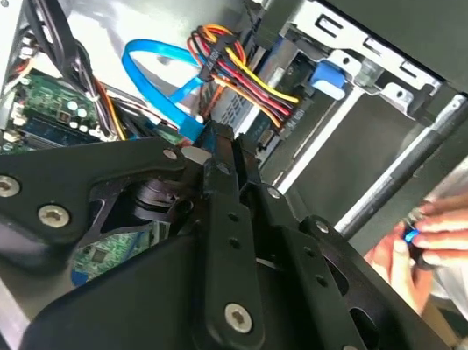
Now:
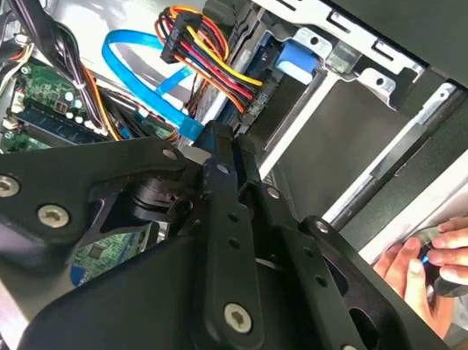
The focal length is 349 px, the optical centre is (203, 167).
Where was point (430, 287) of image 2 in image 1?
[412, 260]
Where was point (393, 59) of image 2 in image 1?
[416, 77]
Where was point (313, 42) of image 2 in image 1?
[345, 62]
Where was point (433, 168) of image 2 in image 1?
[445, 168]
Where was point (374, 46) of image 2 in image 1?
[401, 66]
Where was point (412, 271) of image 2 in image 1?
[397, 251]
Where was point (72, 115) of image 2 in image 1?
[76, 125]
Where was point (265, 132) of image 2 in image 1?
[296, 142]
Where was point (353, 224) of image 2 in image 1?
[375, 220]
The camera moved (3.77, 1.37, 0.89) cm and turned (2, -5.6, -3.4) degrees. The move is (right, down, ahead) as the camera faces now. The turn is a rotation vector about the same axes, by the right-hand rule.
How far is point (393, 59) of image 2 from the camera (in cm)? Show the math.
Match in image 1: (416, 77)
Lens distortion: small
Corrected for the turn = (416, 77) rotated by (-2, 5.6, 3.4) degrees = (469, 99)
Parallax in x = 469 - 393 = 76 px
Pixels from centre = 469 - 203 = 266 px
Depth = (focal length * move right - pixels from centre * move ahead) / parallax = (349 * 3.77 - 266 * 0.89) / 76 = (1315.73 - 236.74) / 76 = 1078.99 / 76 = 14.2 cm
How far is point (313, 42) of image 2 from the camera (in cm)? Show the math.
Match in image 1: (345, 62)
Lens distortion: small
Corrected for the turn = (345, 62) rotated by (-2, 5.6, 3.4) degrees = (391, 80)
Parallax in x = 391 - 313 = 78 px
Pixels from centre = 391 - 203 = 188 px
Depth = (focal length * move right - pixels from centre * move ahead) / parallax = (349 * 3.77 - 188 * 0.89) / 78 = (1315.73 - 167.32) / 78 = 1148.41 / 78 = 14.7 cm
